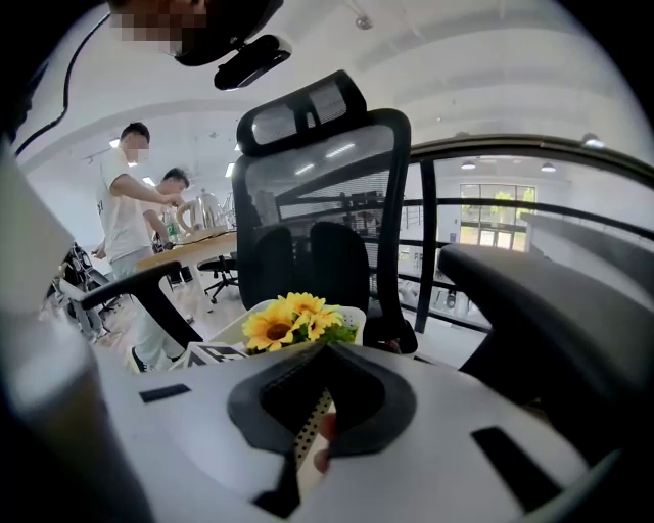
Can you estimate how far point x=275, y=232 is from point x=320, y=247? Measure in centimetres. 13.8
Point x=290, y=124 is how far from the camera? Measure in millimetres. 335
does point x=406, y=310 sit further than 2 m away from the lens No.
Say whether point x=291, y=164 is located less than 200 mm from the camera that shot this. No.
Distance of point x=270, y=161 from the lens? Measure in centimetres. 38.8
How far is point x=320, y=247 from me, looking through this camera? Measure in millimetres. 353
